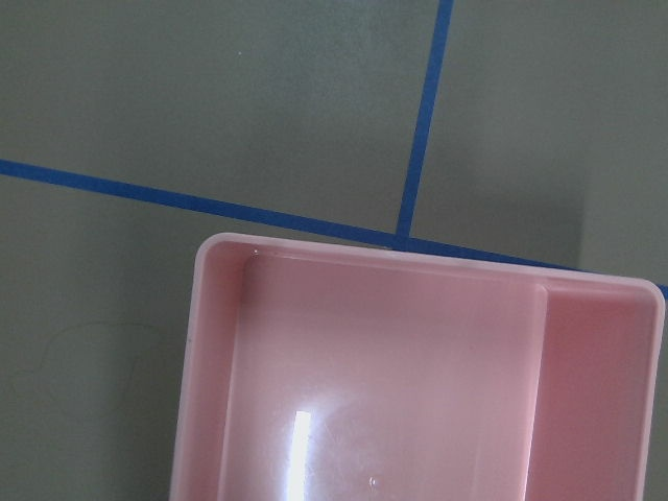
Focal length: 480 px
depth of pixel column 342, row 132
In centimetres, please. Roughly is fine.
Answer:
34
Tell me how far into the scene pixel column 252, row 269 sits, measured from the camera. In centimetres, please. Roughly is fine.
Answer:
34
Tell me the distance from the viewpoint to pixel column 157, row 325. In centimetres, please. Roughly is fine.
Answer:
34
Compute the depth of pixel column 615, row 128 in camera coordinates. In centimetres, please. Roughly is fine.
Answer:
36
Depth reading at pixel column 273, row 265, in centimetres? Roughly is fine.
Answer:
34
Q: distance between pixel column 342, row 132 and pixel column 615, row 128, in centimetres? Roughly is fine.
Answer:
20
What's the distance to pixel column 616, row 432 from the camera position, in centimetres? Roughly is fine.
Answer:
27
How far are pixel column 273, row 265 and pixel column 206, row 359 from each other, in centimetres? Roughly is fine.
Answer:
9
